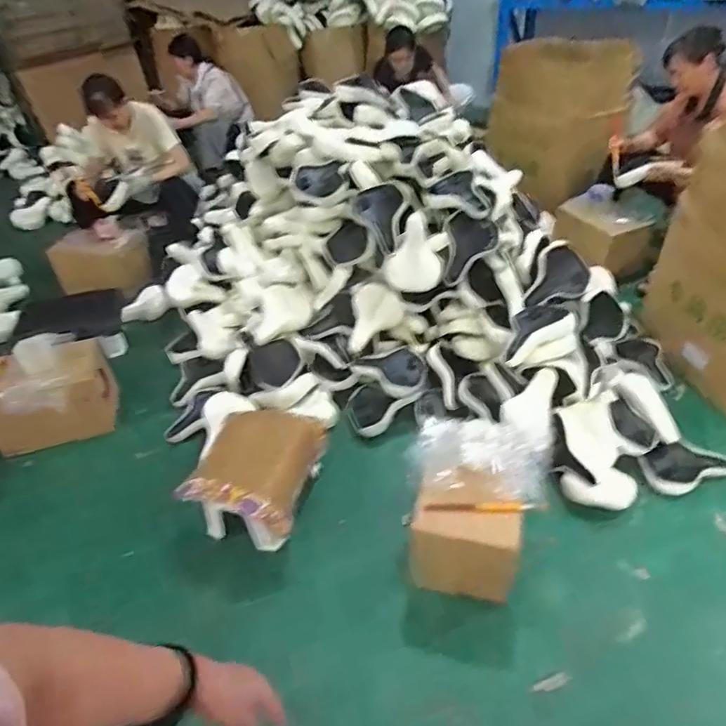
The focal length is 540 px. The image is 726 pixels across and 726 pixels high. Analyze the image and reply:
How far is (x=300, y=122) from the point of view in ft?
7.266

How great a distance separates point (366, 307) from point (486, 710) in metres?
1.311

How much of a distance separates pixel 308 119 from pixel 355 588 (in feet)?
5.845

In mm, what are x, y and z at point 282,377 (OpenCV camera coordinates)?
(-291, 52, 1963)

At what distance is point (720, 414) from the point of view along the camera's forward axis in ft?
5.981

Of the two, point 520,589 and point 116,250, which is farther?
point 116,250

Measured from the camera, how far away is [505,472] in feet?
4.454

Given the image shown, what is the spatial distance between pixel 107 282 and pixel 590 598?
2.329 m

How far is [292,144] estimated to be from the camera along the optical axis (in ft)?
6.789

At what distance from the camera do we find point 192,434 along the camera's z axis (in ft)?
6.075

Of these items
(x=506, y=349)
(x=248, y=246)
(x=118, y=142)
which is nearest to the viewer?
(x=506, y=349)

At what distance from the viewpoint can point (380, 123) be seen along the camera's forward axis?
6.800ft

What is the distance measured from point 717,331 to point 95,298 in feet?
7.820

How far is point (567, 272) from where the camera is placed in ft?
6.040

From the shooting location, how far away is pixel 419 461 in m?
1.459

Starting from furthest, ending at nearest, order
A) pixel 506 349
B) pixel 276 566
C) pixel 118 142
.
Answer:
pixel 118 142
pixel 506 349
pixel 276 566

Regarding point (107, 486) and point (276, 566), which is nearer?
point (276, 566)

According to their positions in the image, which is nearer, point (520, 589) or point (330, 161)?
point (520, 589)

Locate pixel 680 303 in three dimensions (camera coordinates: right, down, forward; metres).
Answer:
(1.171, -0.219, 2.005)

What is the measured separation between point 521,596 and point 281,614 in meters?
0.620

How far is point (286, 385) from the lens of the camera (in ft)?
6.279

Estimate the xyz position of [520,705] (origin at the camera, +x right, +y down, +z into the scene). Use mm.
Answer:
(352, 766, 1213)

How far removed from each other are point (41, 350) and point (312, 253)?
3.314 feet
